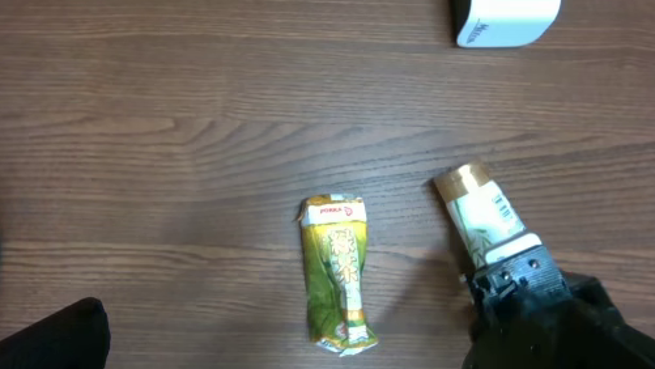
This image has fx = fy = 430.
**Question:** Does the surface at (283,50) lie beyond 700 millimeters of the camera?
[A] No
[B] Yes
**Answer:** [A] No

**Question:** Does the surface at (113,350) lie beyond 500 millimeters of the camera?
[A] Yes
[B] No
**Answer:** [B] No

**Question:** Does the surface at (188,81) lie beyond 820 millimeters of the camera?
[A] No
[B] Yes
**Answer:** [A] No

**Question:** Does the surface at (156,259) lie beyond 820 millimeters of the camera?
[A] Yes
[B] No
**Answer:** [B] No

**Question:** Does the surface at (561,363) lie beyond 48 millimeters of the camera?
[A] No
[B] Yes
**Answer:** [B] Yes

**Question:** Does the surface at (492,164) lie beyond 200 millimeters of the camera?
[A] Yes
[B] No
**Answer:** [A] Yes

